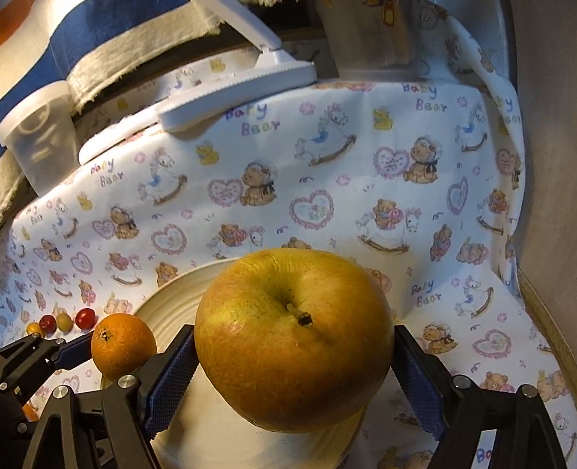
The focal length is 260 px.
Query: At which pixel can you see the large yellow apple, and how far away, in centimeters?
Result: 294,338, 7 cm
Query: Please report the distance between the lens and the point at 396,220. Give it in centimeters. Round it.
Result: around 20 cm
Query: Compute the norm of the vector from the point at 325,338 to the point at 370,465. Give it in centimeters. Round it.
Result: around 11 cm
